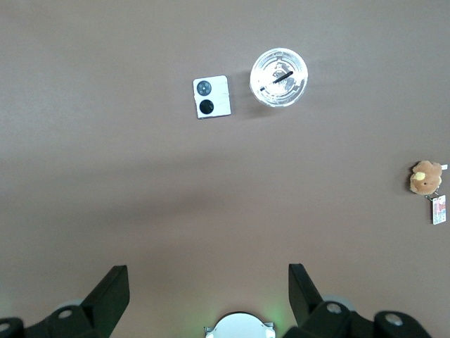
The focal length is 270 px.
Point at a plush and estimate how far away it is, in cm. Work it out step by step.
Pixel: (425, 179)
Opposite edges: (424, 194), (427, 160)
Apparent span = √((427 - 424)² + (194 - 160)²) = 34 px
Real span ≈ 7.9 cm
Distance from the camera = focal length × real span / apparent span = 270 × 7.9 / 34 = 62.7 cm
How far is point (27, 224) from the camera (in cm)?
68.1
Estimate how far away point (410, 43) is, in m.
0.57
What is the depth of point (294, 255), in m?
0.68
